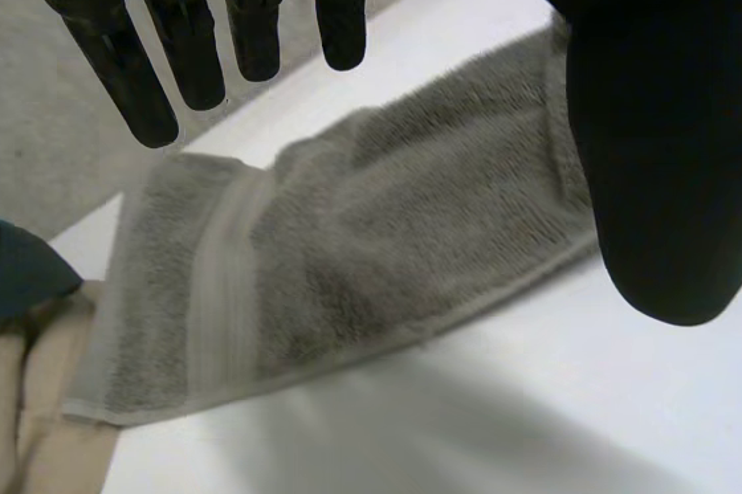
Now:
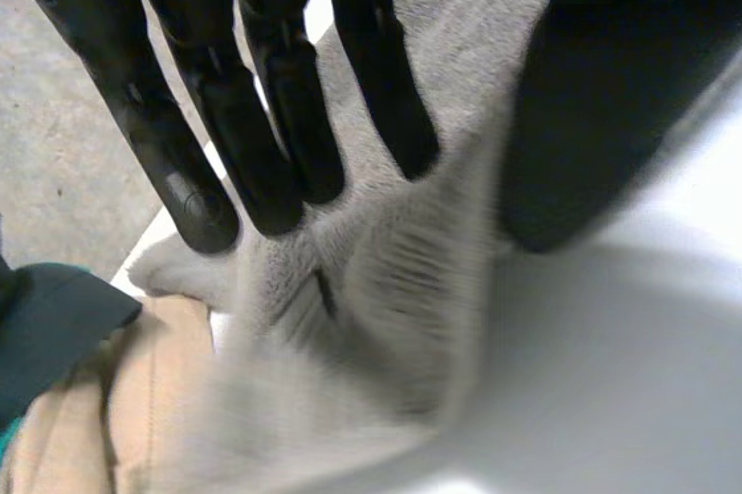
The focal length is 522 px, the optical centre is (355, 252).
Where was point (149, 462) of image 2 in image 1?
[53, 415]
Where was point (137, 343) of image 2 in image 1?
[65, 317]
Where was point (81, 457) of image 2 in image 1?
out of view
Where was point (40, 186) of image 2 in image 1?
[1, 140]
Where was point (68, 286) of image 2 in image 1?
[26, 250]
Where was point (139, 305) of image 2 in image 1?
[80, 282]
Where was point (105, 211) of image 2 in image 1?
[56, 183]
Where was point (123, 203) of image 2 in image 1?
[76, 181]
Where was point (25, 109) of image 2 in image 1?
[13, 69]
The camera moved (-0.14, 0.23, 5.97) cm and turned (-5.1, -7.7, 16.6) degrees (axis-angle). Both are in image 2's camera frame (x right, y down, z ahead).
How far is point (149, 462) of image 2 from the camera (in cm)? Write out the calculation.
Same point in image 1: (53, 415)
Lens distortion: small
Without the rotation = (53, 415) rotated by (5.1, 7.7, -16.6) degrees = (193, 420)
Shift in x = 193 - 149 = 44 px
Pixels from centre = 193 - 355 = -162 px
Depth = (focal length · move right - pixels from centre · move ahead) / shift = (522 · (-0.14) - (-162) · 5.97) / 44 = (-73.08 - (-967.14)) / 44 = 894.06 / 44 = 20.3 cm
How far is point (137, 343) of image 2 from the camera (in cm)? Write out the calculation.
Same point in image 1: (65, 317)
Lens distortion: small
Without the rotation = (65, 317) rotated by (5.1, 7.7, -16.6) degrees = (174, 333)
Shift in x = 174 - 137 = 37 px
Pixels from centre = 174 - 355 = -181 px
Depth = (focal length · move right - pixels from centre · move ahead) / shift = (522 · (-0.14) - (-181) · 5.97) / 37 = (-73.08 - (-1080.57)) / 37 = 1007.49 / 37 = 27.2 cm
